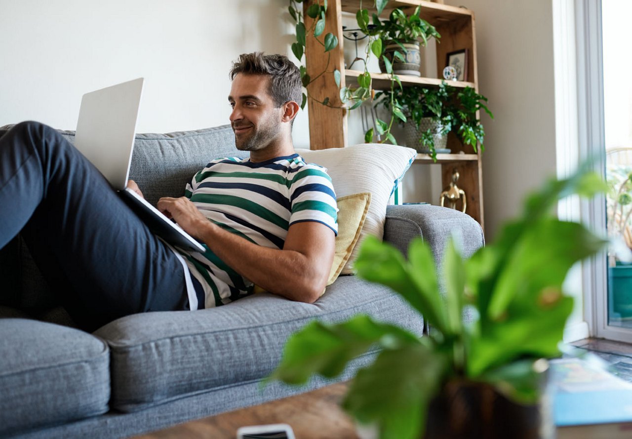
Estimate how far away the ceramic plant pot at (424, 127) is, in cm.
290.0
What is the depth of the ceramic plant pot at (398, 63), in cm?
279.9
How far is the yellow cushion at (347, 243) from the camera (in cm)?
168.6
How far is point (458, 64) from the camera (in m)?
2.998
